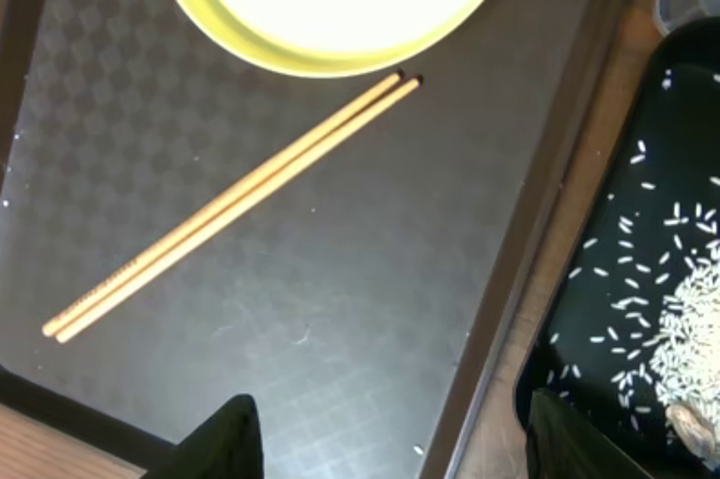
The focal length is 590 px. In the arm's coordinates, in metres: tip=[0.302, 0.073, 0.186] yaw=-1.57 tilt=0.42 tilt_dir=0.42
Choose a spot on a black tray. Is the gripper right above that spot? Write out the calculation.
Black tray: at (334, 312)
Spot straight below the gripper: (457, 282)
Offset right in the image ≈ -0.062 m
Offset up in the image ≈ -0.018 m
Image right, in the arm's axes = (cos(yaw), sin(yaw)) = (cos(-1.57), sin(-1.57)) = (0.001, -1.000)
Image up, in the arm's axes = (-sin(yaw), cos(yaw)) = (1.000, 0.001)
Move = offset right · image right + offset up · image up = -0.062 · (0.001, -1.000) + (-0.018) · (1.000, 0.001) = (-0.018, 0.062) m
Goal = tip + move = (0.302, 0.073) + (-0.018, 0.062) = (0.284, 0.135) m
Length of the move = √((-0.018)² + 0.062²) = 0.065 m
Lined up (within 0.02 m)? 0.065 ≥ 0.02, so no
